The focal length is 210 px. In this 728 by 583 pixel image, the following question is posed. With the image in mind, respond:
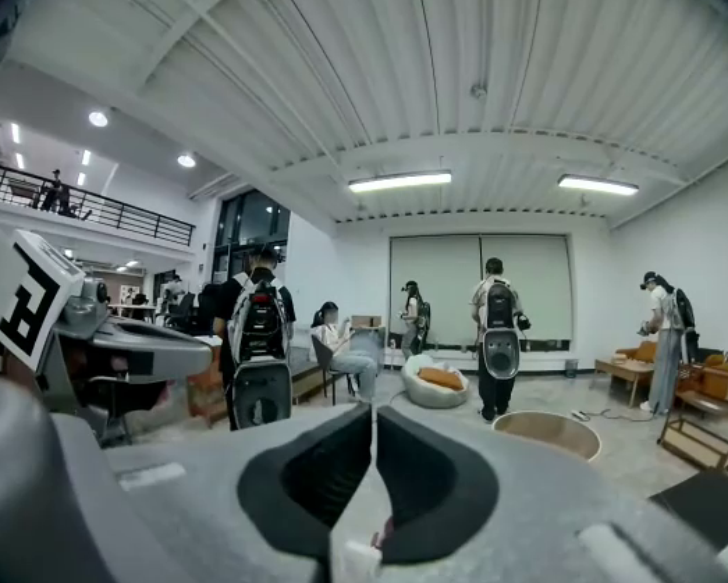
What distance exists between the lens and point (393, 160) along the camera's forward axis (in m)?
2.337

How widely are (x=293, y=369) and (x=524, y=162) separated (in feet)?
13.612

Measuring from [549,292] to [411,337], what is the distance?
2.692 metres

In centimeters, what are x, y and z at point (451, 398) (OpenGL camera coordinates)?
(99.5, -121.8, -212.3)

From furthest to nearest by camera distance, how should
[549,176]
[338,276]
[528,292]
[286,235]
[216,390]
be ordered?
[286,235]
[338,276]
[528,292]
[549,176]
[216,390]

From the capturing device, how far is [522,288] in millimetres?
3268

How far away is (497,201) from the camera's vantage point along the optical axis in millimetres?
2973

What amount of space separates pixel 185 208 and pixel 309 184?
655.2cm

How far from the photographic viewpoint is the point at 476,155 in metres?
2.049

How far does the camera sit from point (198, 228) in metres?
6.347

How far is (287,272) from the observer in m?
4.766

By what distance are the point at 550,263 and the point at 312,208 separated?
4434 mm

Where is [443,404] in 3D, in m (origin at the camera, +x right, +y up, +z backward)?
(0.891, -1.271, -2.108)

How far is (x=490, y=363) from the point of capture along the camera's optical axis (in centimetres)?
181.0

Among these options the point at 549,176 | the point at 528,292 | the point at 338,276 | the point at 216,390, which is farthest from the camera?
the point at 338,276

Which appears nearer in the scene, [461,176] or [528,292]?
[461,176]

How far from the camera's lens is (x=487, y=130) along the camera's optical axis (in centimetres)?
163.9

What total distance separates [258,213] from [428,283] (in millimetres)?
5196

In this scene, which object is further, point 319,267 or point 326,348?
point 319,267

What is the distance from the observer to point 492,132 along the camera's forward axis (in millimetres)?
1657

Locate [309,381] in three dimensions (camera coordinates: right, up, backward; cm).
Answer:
(-75.1, -123.6, -270.9)

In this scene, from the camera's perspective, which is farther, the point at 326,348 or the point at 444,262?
the point at 444,262

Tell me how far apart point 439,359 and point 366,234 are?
2798 millimetres
